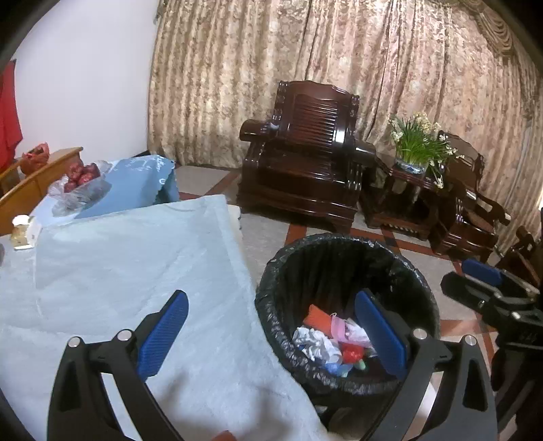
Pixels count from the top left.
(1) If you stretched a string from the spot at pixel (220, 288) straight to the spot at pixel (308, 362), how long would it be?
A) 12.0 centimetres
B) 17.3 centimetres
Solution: B
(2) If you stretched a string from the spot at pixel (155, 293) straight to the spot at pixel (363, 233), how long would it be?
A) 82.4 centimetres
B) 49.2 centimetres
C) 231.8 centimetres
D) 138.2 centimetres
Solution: D
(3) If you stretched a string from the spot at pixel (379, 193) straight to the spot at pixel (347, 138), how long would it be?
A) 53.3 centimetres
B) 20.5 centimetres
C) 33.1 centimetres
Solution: A
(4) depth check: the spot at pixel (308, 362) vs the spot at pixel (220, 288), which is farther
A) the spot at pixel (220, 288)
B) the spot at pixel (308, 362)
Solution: A
